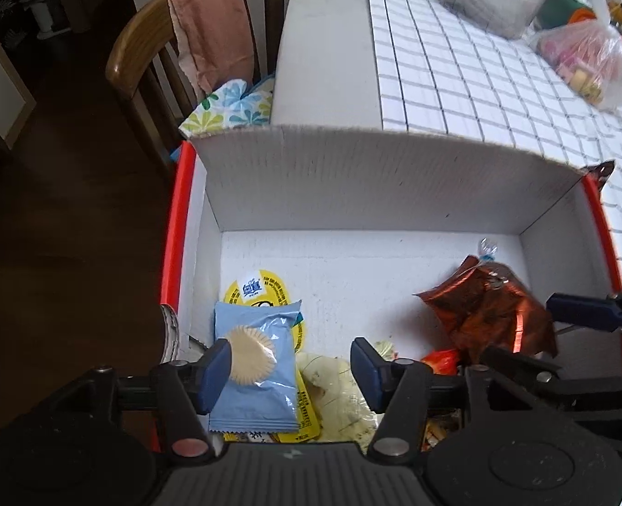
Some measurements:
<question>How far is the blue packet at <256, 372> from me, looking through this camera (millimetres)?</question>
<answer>It's roughly 192 millimetres from the lens.</answer>
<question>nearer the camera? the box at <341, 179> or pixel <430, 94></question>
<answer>I'd say the box at <341, 179>.</answer>
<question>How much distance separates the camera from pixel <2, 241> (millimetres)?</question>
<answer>Maybe 999 millimetres.</answer>
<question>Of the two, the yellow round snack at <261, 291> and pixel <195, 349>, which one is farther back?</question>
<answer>That's the yellow round snack at <261, 291>.</answer>
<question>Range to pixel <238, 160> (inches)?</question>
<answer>Maybe 7.6 inches.</answer>
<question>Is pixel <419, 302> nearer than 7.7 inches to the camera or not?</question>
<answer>No</answer>
